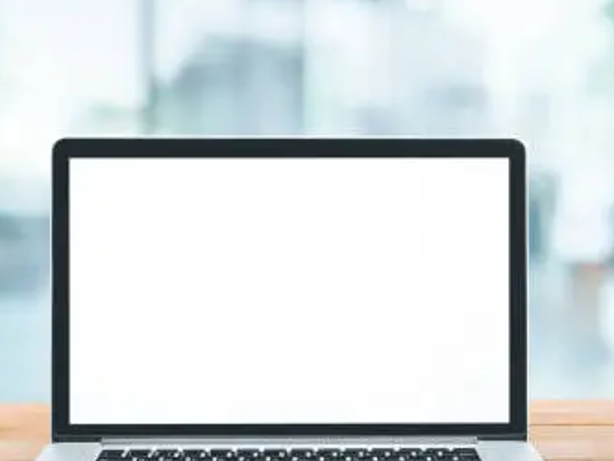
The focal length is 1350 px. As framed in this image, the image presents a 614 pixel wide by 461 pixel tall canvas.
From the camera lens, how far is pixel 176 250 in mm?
1235

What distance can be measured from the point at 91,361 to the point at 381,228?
29 centimetres

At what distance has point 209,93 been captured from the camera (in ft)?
12.3

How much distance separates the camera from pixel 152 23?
3.71m

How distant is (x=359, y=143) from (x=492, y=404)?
27 cm

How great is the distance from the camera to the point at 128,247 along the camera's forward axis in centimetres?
123

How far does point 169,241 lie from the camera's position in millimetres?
1234

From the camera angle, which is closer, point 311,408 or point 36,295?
point 311,408

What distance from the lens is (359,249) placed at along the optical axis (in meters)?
1.24

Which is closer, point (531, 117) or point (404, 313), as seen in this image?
point (404, 313)

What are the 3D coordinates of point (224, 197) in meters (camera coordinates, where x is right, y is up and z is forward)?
(-0.08, 0.03, 1.24)

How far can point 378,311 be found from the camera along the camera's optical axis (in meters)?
1.23

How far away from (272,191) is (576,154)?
105 inches

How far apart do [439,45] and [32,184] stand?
1.19m

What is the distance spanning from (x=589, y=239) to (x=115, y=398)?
9.09ft

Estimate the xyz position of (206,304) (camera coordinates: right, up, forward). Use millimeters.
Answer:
(-92, -68, 1236)

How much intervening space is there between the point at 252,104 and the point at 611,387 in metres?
1.31

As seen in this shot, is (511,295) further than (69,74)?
No

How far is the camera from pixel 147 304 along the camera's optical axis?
1226 mm

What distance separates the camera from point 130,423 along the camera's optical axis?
3.98ft

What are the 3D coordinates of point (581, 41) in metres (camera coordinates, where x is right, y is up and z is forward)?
(0.76, 0.52, 3.75)
